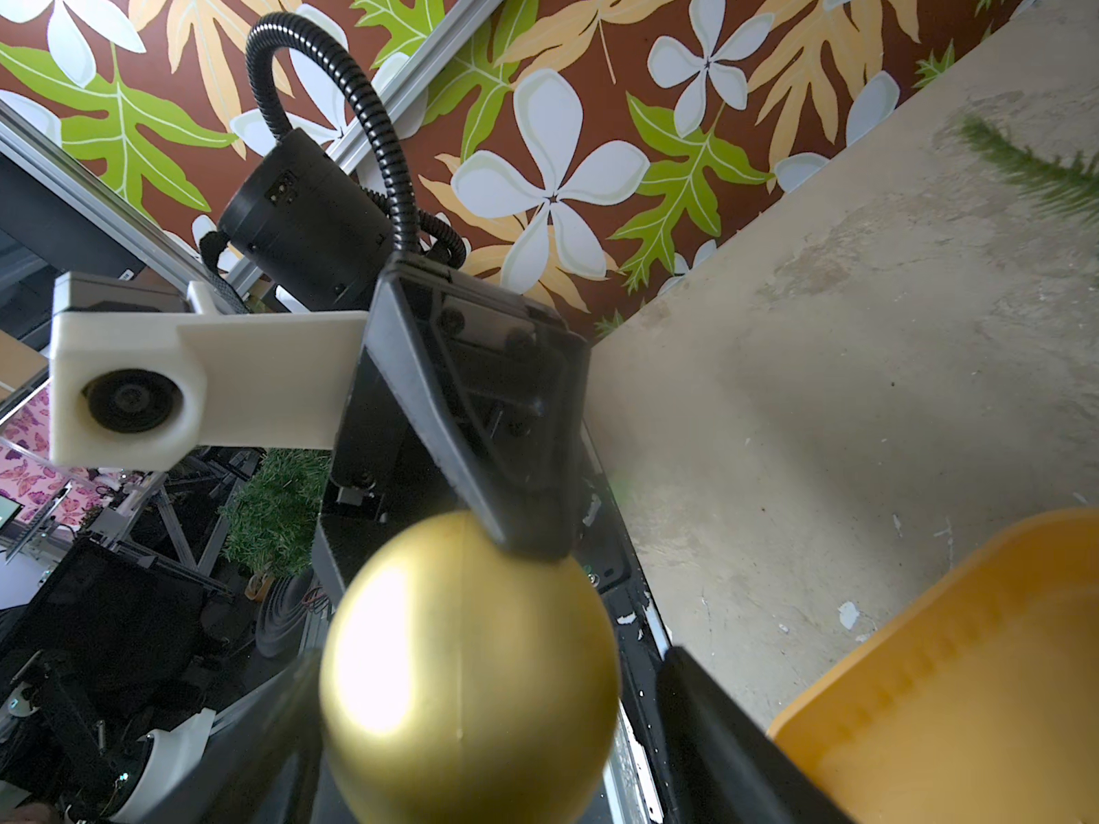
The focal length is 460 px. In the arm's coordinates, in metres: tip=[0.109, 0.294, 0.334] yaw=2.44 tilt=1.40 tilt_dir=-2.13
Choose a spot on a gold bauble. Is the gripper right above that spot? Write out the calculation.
Gold bauble: pixel (472, 673)
Where the gripper would land: (493, 674)
Offset right in the picture ≈ 0.010 m (as if seen from straight overhead; perspective puts the point's pixel left of the landing spot)
Offset up in the picture ≈ -0.009 m
Picture right, in the arm's axes = (cos(yaw), sin(yaw)) = (cos(2.44), sin(2.44)) = (-0.764, 0.645)
Picture up, in the arm's axes = (-sin(yaw), cos(yaw)) = (-0.645, -0.764)
Move = offset right · picture right + offset up · picture up = 0.010 · (-0.764, 0.645) + (-0.009) · (-0.645, -0.764) = (-0.002, 0.013) m
Target = tip + move = (0.109, 0.294) + (-0.002, 0.013) = (0.107, 0.307) m
Length of the move = √((-0.002)² + 0.013²) = 0.013 m
Lined up (within 0.02 m)? 0.013 < 0.02, so yes
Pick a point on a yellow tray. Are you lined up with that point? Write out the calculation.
Yellow tray: pixel (985, 716)
Where the gripper would land: (493, 674)
Offset right in the picture ≈ 0.096 m
Offset up in the picture ≈ 0.060 m (as if seen from straight overhead; perspective puts the point's pixel below the landing spot)
Picture right, in the arm's axes = (cos(yaw), sin(yaw)) = (cos(2.44), sin(2.44)) = (-0.764, 0.645)
Picture up, in the arm's axes = (-sin(yaw), cos(yaw)) = (-0.645, -0.764)
Move = offset right · picture right + offset up · picture up = 0.096 · (-0.764, 0.645) + 0.060 · (-0.645, -0.764) = (-0.112, 0.016) m
Target = tip + move = (0.109, 0.294) + (-0.112, 0.016) = (-0.003, 0.310) m
Length of the move = √((-0.112)² + 0.016²) = 0.113 m
Lined up (within 0.02 m)? 0.113 ≥ 0.02, so no
